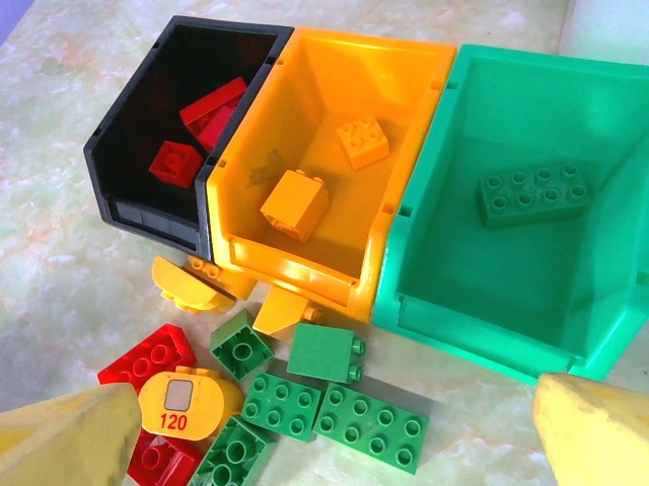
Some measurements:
Distance from the claw tips to the red lego at (165, 349) is estimated at 22.4 cm.
To bring the jaws onto the orange bin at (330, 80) vertically in the wrist view, the gripper should travel 5.9 cm up.
The orange bin lies ahead of the gripper tips, along the gripper axis, by 27.1 cm.
